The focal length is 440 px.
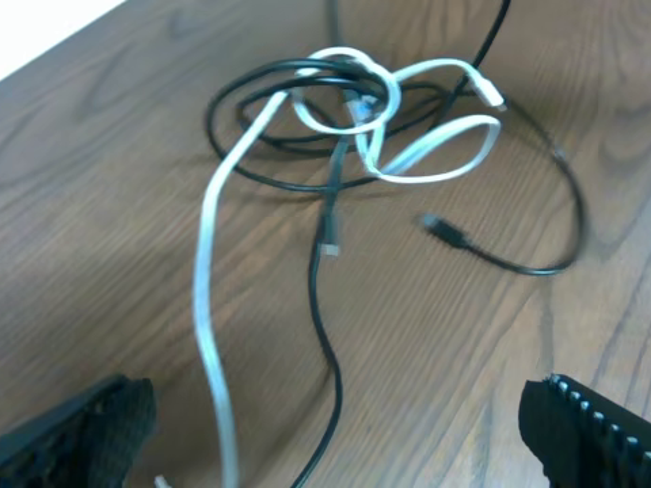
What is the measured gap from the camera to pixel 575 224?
356 mm

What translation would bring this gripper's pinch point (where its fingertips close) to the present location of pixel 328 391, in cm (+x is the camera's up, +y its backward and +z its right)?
(-6.3, -19.5, 0.0)

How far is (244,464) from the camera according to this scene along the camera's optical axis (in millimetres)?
268

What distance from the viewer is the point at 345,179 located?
1.249 ft

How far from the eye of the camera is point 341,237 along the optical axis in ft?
1.150

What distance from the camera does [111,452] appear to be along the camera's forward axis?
0.093m

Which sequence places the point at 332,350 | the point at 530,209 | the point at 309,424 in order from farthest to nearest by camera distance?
the point at 530,209 > the point at 332,350 > the point at 309,424

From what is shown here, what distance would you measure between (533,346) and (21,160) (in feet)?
1.470

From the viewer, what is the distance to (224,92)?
0.437 meters

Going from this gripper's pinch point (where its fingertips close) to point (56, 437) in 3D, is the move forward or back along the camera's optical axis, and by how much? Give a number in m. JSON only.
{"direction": "back", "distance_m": 0.021}

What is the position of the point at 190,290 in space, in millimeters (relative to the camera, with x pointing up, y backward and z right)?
(-34, -328, -99)

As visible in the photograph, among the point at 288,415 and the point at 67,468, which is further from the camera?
the point at 288,415

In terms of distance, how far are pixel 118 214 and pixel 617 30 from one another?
565 millimetres

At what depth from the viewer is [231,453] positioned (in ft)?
0.889

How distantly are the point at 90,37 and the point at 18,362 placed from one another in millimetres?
357

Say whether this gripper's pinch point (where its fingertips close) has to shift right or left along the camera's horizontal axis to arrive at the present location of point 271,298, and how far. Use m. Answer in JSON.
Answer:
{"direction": "left", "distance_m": 0.041}

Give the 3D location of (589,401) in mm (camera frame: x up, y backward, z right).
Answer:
(-30, -81, 50)

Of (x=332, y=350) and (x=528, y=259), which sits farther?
(x=528, y=259)

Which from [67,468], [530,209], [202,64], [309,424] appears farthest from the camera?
[202,64]

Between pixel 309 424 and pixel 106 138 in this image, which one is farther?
pixel 106 138

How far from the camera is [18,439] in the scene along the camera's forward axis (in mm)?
68

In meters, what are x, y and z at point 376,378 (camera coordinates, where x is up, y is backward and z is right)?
(-0.090, -0.294, 0.034)

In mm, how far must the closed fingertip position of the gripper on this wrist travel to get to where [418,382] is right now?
214

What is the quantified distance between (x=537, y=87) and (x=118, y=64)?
43.1 centimetres

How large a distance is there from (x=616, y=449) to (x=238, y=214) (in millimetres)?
320

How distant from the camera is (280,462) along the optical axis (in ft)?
0.880

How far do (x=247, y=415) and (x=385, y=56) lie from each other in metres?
0.377
